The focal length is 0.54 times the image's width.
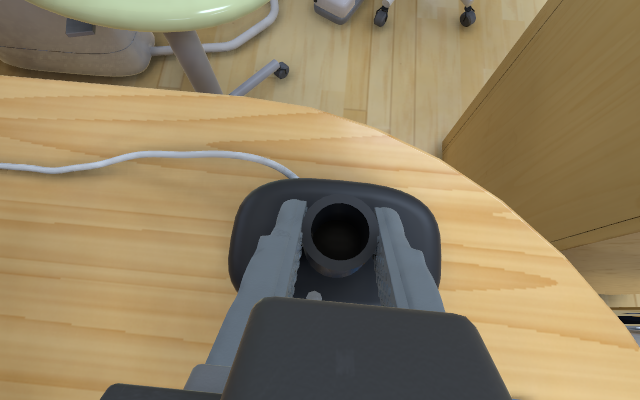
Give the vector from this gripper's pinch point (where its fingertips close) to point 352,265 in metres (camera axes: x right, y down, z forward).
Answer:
(0.004, 0.017, -0.029)

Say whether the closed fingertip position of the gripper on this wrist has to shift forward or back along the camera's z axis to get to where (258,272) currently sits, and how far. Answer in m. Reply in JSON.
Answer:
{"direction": "back", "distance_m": 0.060}

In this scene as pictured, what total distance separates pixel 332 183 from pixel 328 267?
0.191 ft

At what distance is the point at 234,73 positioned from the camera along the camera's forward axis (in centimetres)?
114.7

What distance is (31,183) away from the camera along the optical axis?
9.73 inches

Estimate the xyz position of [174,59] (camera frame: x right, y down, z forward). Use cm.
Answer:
(-48.0, -46.3, 116.1)

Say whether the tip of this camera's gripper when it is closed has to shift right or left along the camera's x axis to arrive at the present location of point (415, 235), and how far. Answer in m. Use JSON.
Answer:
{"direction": "right", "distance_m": 0.039}

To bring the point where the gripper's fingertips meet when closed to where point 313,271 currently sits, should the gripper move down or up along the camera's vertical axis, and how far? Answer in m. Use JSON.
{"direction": "down", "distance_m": 0.025}

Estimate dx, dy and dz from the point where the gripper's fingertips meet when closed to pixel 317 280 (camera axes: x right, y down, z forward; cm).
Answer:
(-1.0, 2.9, 0.1)

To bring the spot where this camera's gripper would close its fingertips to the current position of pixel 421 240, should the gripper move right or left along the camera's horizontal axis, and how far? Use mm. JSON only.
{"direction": "right", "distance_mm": 41}

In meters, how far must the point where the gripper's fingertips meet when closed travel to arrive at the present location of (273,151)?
0.107

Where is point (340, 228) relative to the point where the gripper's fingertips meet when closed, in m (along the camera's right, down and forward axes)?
(0.001, 0.005, 0.005)

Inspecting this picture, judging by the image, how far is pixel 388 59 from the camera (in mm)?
1168

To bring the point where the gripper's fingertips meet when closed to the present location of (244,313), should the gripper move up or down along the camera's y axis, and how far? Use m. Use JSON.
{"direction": "down", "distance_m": 0.020}

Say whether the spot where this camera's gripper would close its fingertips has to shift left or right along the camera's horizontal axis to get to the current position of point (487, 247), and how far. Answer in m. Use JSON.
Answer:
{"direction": "right", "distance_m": 0.103}

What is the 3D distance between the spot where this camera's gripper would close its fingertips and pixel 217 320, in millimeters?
112

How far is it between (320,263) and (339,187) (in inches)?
2.18

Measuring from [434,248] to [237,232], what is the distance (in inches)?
3.88

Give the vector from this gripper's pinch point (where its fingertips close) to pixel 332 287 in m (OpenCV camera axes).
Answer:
(-0.003, 0.032, 0.000)

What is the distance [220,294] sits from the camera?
226 mm
